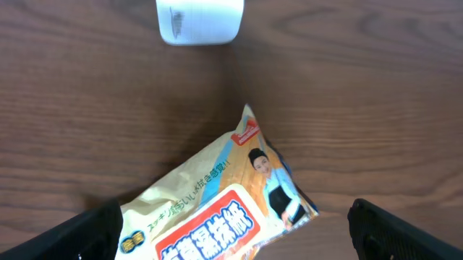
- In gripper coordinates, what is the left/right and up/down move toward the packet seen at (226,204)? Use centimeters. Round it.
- 1 centimeter to the left, 7 centimeters down
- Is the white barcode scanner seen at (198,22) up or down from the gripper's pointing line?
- Up
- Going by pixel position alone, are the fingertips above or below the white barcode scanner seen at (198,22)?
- Below
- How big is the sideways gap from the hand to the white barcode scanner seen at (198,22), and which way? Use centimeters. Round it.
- 4 centimeters to the left
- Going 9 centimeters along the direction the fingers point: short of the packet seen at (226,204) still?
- No
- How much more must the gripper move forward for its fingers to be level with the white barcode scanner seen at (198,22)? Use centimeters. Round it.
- 20 centimeters
